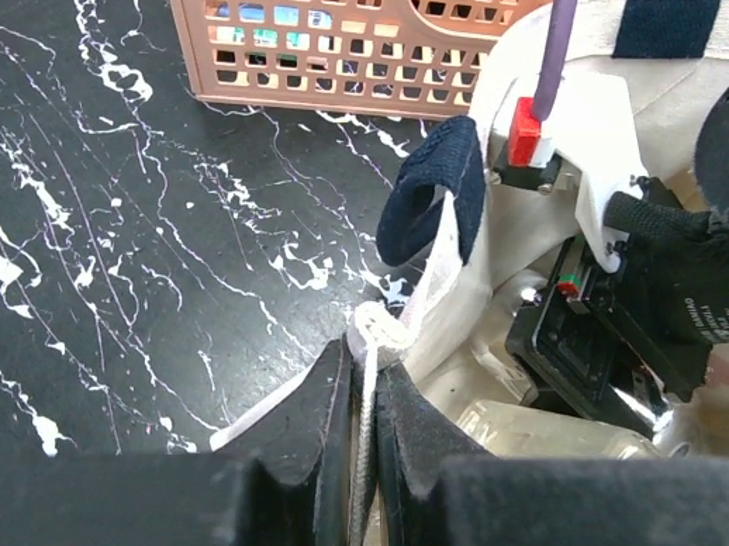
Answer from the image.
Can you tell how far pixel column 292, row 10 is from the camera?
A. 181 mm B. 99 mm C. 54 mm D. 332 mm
D
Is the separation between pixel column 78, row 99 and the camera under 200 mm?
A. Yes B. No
B
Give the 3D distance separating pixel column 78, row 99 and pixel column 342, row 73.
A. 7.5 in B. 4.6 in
A
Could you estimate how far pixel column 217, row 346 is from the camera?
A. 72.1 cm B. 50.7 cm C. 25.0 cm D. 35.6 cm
D
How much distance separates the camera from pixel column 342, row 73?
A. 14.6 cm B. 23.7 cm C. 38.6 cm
C
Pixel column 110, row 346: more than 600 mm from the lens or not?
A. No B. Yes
A
